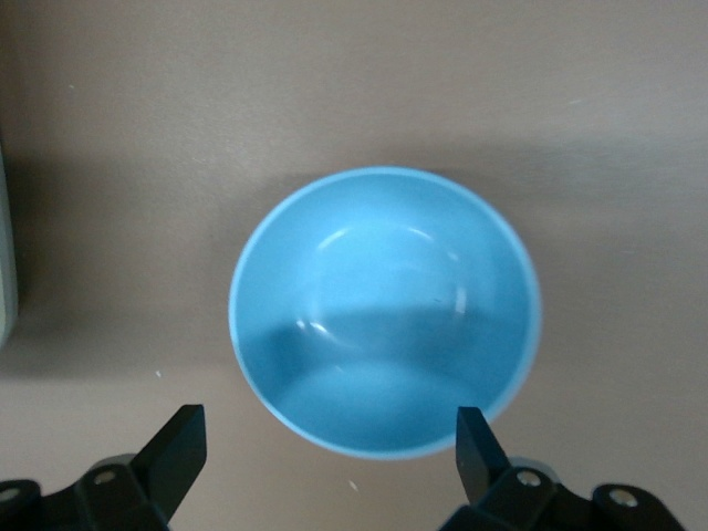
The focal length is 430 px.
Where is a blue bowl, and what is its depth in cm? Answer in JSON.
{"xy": [386, 299], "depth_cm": 23.1}
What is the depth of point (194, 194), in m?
0.227
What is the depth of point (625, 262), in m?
0.231
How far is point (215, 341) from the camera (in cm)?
24.8
